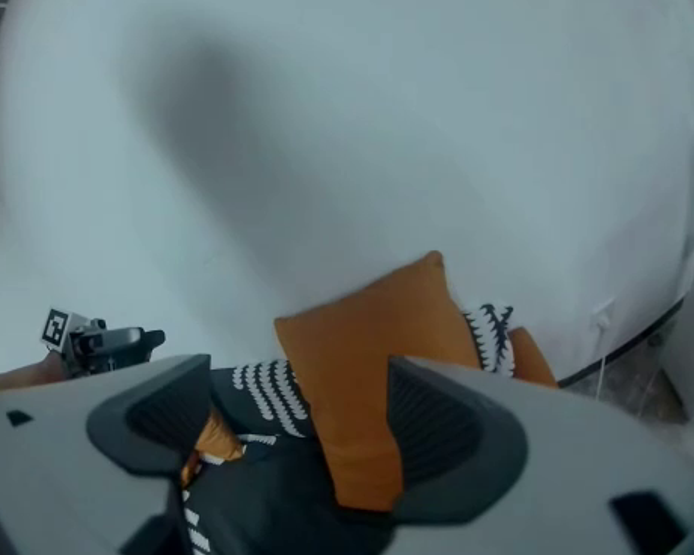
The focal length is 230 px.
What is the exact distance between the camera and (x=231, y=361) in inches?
26.89

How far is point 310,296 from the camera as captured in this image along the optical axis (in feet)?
1.600

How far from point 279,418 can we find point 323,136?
30.56 inches

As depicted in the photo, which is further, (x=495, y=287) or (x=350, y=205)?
(x=495, y=287)

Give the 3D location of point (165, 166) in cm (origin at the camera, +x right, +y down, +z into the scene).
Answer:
(-36.3, -22.2, 33.3)

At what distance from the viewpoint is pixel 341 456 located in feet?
1.492

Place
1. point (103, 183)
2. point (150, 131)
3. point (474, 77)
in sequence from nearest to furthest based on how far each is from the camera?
point (474, 77), point (150, 131), point (103, 183)

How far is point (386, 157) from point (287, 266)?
0.274 meters

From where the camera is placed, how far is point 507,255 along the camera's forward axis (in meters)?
0.396

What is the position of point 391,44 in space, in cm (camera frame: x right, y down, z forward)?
(8.0, -31.1, 22.3)

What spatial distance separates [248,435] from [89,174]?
107.8 cm

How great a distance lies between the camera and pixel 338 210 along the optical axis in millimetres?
373

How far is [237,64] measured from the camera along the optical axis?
0.233m

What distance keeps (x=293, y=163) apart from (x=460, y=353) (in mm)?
422

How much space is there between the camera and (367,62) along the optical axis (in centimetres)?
23.9

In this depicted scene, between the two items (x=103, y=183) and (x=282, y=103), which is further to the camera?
(x=103, y=183)

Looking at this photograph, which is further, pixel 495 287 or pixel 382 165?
pixel 495 287

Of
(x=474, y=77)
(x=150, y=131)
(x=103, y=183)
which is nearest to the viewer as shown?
(x=474, y=77)

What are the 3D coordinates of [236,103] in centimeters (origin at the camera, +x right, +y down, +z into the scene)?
(-16.7, -27.9, 27.0)

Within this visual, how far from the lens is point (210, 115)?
0.917 ft

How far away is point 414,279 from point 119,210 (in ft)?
2.387

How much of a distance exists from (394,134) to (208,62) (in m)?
0.327

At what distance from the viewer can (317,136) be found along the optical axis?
304 millimetres
